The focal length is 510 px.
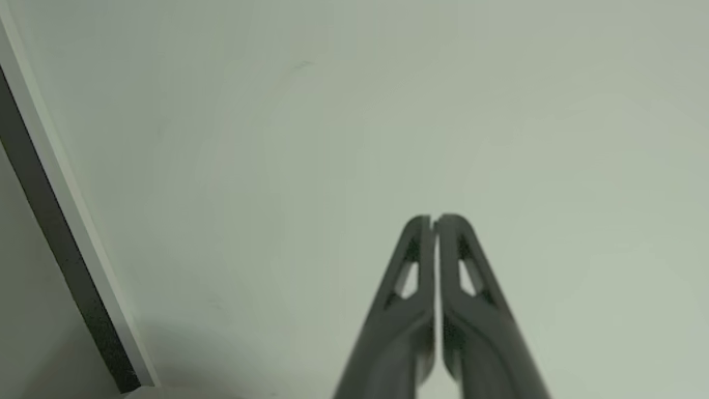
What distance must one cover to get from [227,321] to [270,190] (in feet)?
0.825

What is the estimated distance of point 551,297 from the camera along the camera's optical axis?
2.274 ft

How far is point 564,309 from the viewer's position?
27.58 inches

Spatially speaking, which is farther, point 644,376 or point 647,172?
point 644,376

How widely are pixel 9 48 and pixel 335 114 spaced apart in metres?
0.360

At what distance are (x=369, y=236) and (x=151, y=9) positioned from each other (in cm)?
36.1

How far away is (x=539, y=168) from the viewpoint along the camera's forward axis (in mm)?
592

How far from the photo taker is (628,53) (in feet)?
1.662

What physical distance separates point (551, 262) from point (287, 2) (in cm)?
46.3

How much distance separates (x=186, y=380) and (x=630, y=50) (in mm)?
821

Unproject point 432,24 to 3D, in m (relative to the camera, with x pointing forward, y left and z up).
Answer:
(0.522, -0.082, 0.185)

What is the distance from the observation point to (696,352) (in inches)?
27.93

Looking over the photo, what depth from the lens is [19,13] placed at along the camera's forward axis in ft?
1.896

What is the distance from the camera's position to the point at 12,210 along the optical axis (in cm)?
67.7

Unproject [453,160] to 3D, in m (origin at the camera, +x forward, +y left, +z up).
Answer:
(0.601, -0.120, 0.048)

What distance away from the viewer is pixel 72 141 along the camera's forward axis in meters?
0.658

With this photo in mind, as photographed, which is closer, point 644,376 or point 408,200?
point 408,200

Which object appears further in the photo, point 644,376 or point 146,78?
point 644,376

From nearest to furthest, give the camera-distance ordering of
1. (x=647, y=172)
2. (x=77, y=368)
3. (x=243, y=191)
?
1. (x=647, y=172)
2. (x=243, y=191)
3. (x=77, y=368)

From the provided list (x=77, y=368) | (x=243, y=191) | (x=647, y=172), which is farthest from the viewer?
(x=77, y=368)

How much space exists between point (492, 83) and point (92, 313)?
2.200 feet

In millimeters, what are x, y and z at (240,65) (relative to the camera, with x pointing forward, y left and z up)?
(575, 123, 148)

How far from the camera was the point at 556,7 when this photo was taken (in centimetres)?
49.5
